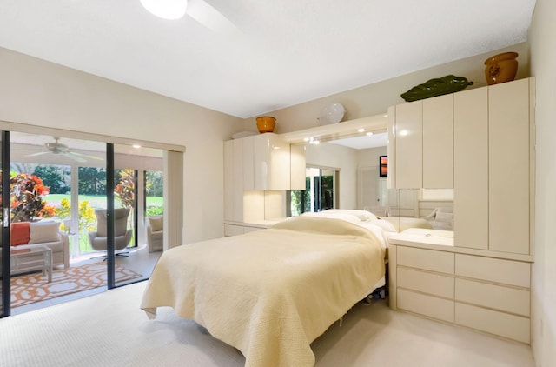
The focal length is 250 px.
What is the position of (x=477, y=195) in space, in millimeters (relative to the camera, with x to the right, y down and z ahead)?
(1687, 99, 2084)

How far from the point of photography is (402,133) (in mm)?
2490

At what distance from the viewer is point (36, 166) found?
8.64 ft

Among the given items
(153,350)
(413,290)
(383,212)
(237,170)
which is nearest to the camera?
(153,350)

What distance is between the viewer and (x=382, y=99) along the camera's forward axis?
3.00 m

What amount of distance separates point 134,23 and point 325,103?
241 cm

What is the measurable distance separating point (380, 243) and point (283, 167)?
1.89 m

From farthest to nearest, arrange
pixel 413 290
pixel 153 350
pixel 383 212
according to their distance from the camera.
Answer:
1. pixel 383 212
2. pixel 413 290
3. pixel 153 350

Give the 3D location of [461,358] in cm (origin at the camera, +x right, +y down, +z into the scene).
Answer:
(130, 124, 174)

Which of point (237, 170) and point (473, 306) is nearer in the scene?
point (473, 306)

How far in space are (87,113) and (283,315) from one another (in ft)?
9.90

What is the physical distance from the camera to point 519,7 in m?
1.80

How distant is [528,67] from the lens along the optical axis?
215 cm

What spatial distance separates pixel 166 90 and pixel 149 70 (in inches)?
23.0

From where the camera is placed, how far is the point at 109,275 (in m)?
3.04

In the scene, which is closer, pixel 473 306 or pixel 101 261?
pixel 473 306

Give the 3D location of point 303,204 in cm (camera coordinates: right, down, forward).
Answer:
(40, 34, 389)

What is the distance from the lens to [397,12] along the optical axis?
6.04ft

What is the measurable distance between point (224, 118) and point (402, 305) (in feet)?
12.0

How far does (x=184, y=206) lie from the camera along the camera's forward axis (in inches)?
144

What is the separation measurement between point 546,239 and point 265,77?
2775 mm

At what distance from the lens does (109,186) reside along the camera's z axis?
3.04 meters

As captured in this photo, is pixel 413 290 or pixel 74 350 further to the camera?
pixel 413 290
